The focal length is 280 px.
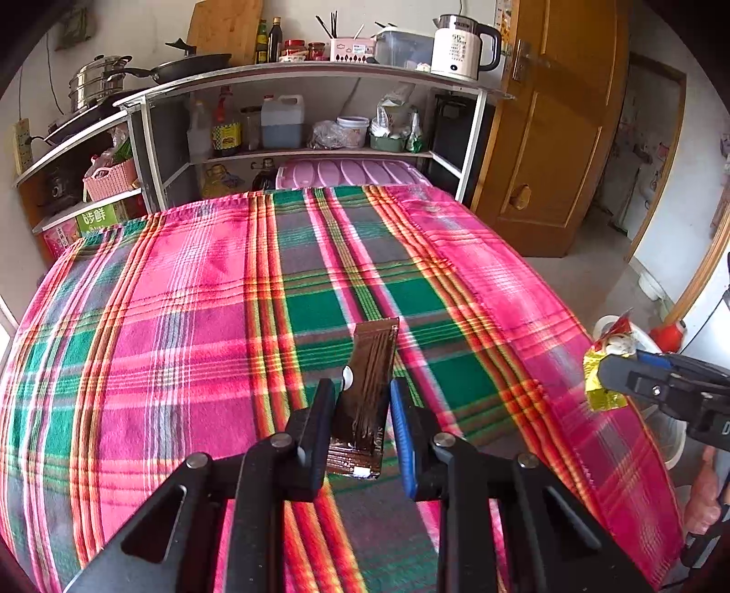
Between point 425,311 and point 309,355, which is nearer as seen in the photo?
point 309,355

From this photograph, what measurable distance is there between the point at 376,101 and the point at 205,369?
1236mm

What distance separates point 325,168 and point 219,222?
79.0 centimetres

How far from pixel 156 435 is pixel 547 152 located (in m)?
1.359

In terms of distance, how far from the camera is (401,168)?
1.008 metres

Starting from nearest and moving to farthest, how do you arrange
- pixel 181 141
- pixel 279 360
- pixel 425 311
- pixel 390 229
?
pixel 279 360 < pixel 425 311 < pixel 390 229 < pixel 181 141

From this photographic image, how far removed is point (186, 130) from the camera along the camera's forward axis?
753 millimetres

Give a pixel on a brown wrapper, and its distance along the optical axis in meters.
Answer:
(367, 392), 0.117 meters

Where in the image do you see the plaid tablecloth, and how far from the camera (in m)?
(205, 283), 0.203 m

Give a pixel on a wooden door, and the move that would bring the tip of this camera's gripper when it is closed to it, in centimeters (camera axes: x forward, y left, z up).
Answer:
[561, 114], offset (56.0, -81.3, 84.1)

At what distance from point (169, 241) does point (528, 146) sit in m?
1.177

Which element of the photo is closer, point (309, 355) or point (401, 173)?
point (309, 355)

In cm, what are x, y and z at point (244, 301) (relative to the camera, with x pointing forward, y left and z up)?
(19.2, 8.5, 0.9)

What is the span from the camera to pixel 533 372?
16.8 cm

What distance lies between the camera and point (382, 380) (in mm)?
122

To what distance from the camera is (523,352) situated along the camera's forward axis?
180 millimetres

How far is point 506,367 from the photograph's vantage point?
171 millimetres

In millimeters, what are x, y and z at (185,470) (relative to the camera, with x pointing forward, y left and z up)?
(61, 51, -46)

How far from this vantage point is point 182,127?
2.381 ft

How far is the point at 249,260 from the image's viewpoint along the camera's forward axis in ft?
0.749
